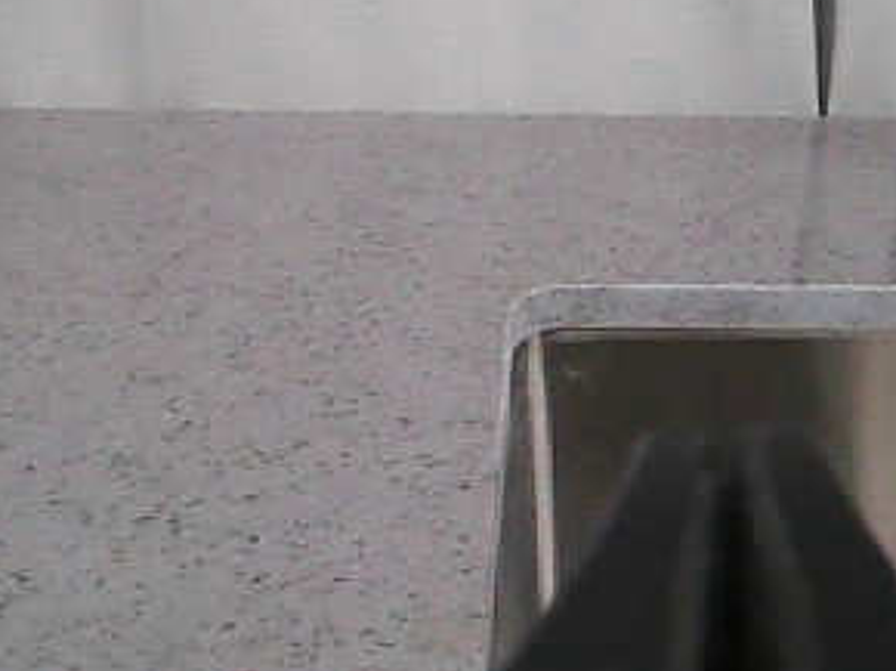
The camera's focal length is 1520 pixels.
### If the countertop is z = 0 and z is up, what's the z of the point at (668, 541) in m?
roughly 0.149 meters

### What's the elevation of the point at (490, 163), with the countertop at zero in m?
roughly 0.000 meters

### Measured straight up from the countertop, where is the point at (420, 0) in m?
roughly 0.046 meters

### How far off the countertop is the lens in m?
roughly 0.200 meters

